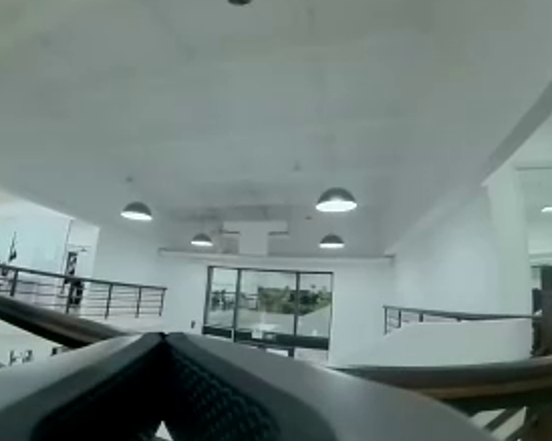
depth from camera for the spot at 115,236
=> 5.93 metres.
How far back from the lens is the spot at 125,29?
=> 2.39 metres.
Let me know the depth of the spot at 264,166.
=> 5.14 metres.
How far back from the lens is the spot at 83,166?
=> 4.50 metres.
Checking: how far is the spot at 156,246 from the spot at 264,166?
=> 3.55 metres.
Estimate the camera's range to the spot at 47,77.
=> 2.74 metres.
